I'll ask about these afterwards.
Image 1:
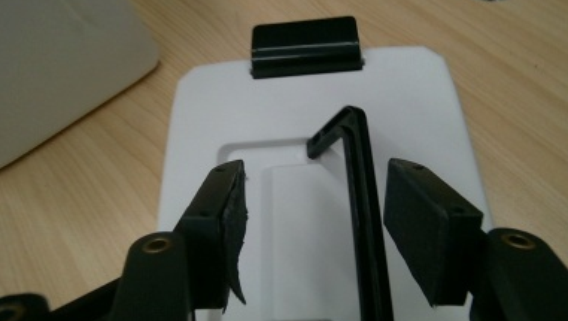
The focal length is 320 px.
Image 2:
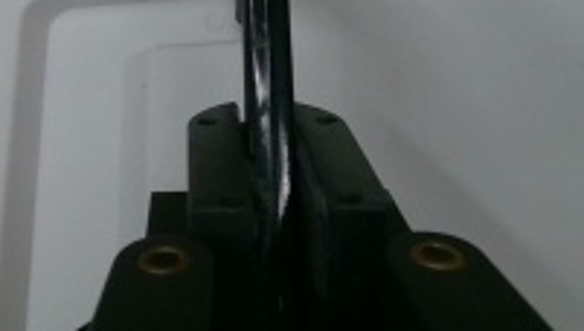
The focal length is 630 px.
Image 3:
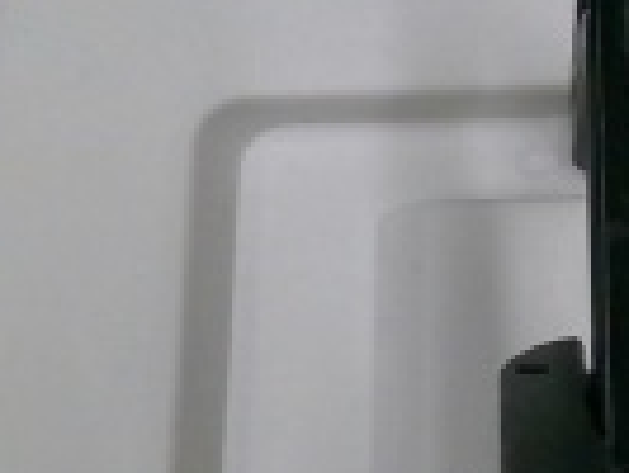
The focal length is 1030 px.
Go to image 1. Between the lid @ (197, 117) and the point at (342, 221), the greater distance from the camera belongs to the lid @ (197, 117).
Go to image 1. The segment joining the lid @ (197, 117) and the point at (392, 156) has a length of 117 mm.
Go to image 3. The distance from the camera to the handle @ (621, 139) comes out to 95 mm.
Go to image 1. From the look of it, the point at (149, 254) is 65 mm from the camera.
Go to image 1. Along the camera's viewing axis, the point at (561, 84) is 209 mm out.
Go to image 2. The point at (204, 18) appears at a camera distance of 159 mm.
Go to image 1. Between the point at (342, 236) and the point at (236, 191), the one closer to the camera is the point at (236, 191).
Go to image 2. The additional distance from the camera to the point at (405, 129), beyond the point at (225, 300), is 86 mm.
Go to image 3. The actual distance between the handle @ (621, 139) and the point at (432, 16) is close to 105 mm.
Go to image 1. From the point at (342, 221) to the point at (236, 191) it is 96 mm.
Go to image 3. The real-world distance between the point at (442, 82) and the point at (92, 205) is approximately 68 mm.
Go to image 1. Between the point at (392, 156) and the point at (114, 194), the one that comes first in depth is the point at (392, 156).
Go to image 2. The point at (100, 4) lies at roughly 157 mm from the camera.
